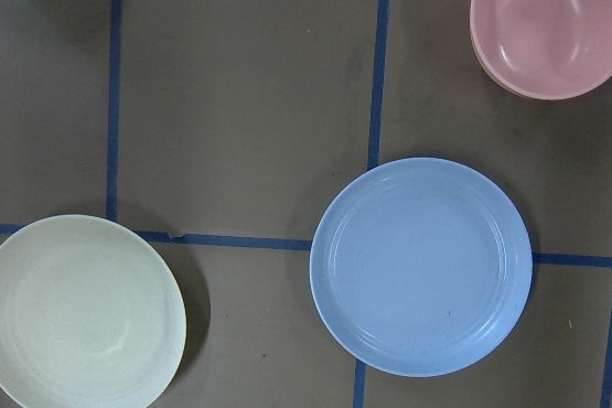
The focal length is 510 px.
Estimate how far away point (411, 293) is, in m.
0.486
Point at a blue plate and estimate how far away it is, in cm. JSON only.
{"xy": [420, 267], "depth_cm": 48.3}
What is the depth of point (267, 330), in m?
0.496
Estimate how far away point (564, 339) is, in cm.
49.1
